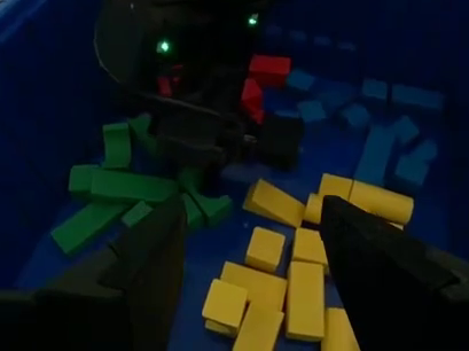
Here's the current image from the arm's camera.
Q: Relative position in the image: is the green block at (94, 218) right or left of the small red plastic brick at (270, 68)?
A: Left
Q: In image coordinates, must the green block at (94, 218) move up or down to reach the small red plastic brick at (270, 68)?
A: Up
